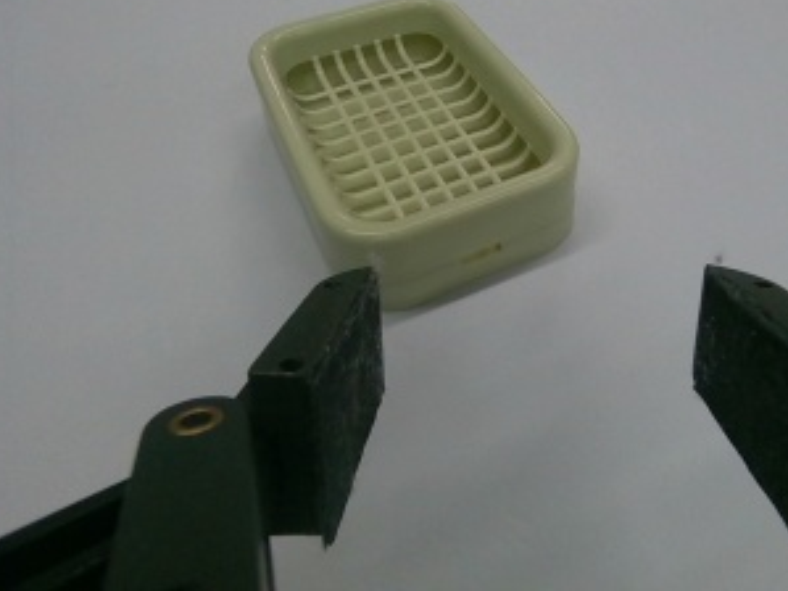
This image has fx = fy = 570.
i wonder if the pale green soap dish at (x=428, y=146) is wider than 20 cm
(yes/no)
No.
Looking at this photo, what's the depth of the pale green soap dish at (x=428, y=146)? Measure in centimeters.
21.1 cm.
